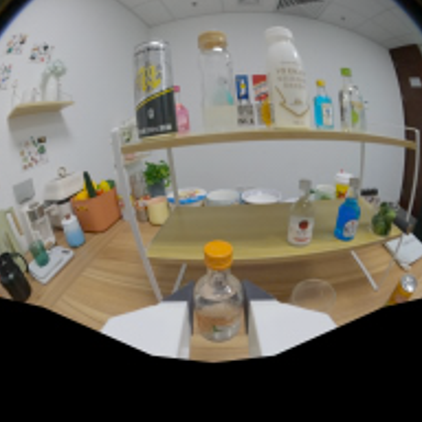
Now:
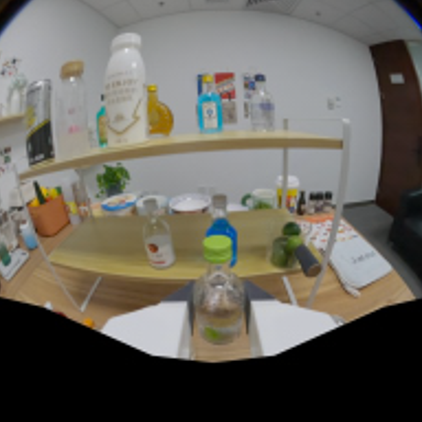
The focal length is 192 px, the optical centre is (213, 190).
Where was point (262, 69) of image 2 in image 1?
hidden
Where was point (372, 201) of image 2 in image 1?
[397, 202]
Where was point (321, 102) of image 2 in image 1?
hidden
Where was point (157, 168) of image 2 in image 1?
[195, 167]
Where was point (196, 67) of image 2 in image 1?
[233, 67]
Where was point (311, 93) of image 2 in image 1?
hidden
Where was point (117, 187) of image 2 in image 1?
[161, 185]
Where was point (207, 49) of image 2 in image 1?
[243, 50]
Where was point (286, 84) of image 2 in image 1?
hidden
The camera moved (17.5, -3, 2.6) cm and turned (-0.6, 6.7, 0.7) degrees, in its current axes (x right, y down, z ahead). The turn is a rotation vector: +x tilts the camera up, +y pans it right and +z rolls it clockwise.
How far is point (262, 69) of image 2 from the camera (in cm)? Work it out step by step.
Same point in image 1: hidden, so can't triangulate
Depth by eye ≈ 170.1 cm
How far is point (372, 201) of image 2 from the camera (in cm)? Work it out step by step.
Same point in image 1: (397, 202)
Lens distortion: too large to triangulate
Depth by eye ≈ 218.3 cm
